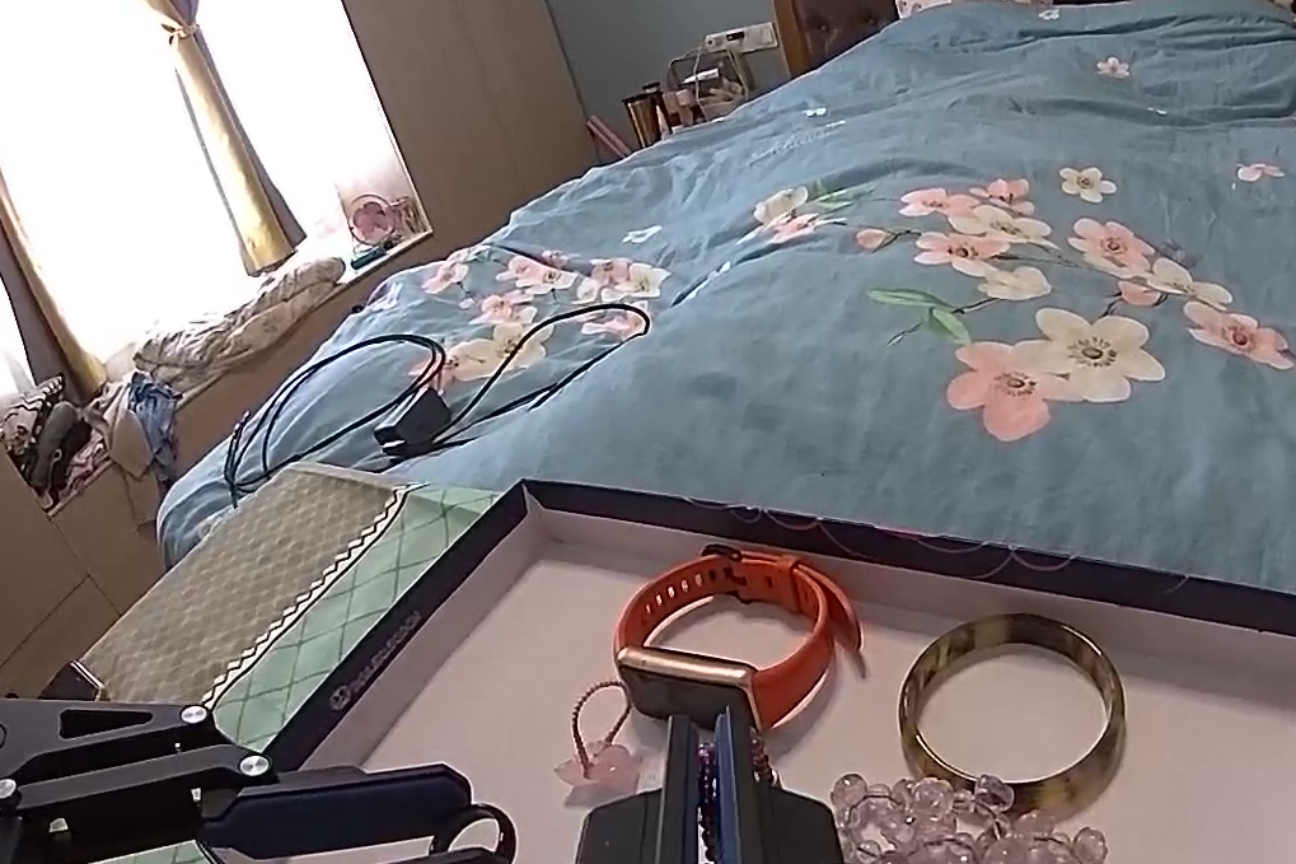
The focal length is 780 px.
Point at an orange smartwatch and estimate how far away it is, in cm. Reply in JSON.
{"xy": [663, 678], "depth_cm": 21.4}
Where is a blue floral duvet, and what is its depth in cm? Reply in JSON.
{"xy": [1156, 283], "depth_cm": 50.2}
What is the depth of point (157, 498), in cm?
171.2
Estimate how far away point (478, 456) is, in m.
0.562
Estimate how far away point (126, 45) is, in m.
1.522
